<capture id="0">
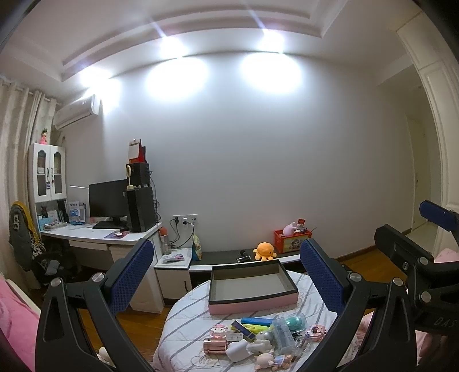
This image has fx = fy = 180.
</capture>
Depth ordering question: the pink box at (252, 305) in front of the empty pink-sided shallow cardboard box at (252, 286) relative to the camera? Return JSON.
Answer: {"value": true}
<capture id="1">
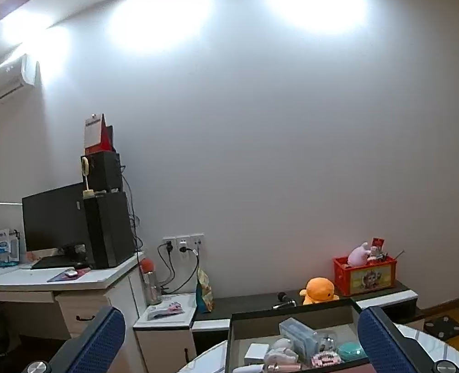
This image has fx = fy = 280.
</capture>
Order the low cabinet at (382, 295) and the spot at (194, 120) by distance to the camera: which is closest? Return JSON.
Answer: {"value": "low cabinet at (382, 295)"}
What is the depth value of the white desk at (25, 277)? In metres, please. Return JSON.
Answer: {"value_m": 1.21}
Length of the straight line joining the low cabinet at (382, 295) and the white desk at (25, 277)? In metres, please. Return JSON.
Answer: {"value_m": 1.95}
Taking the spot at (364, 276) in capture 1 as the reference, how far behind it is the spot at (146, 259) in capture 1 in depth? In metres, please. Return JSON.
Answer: {"value_m": 0.23}
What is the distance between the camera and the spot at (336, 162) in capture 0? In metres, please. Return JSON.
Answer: {"value_m": 1.64}
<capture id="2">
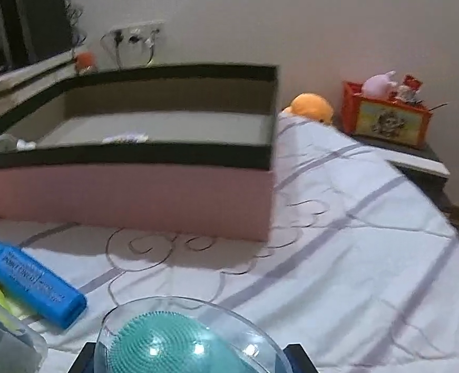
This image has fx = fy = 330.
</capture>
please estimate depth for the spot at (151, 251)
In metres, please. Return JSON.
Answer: {"value_m": 0.18}
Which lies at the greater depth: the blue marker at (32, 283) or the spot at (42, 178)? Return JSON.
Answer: {"value": "spot at (42, 178)"}
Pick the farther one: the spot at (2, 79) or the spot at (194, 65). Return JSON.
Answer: {"value": "spot at (2, 79)"}
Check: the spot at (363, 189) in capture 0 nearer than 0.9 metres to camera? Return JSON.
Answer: {"value": false}
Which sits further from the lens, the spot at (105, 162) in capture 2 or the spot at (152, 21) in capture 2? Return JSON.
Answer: {"value": "spot at (152, 21) in capture 2"}
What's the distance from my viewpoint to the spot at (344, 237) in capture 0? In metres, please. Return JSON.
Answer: {"value_m": 1.68}
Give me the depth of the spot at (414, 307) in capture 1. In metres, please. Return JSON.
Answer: {"value_m": 1.13}
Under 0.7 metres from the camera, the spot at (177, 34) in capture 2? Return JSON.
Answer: {"value": false}
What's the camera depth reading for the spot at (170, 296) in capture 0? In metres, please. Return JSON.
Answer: {"value_m": 1.31}
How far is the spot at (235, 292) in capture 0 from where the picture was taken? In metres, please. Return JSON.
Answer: {"value_m": 0.56}
